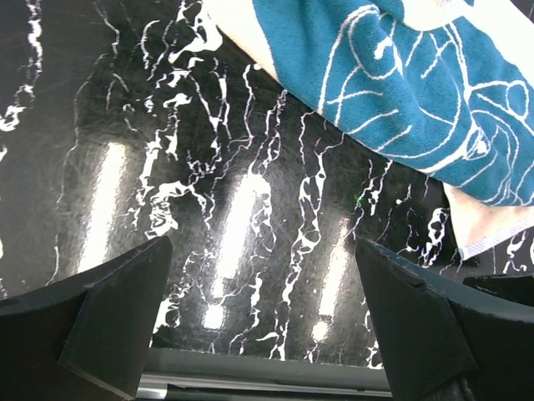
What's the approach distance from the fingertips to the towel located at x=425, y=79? About 0.216 m
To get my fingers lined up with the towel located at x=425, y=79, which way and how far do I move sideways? 0.155 m to the right
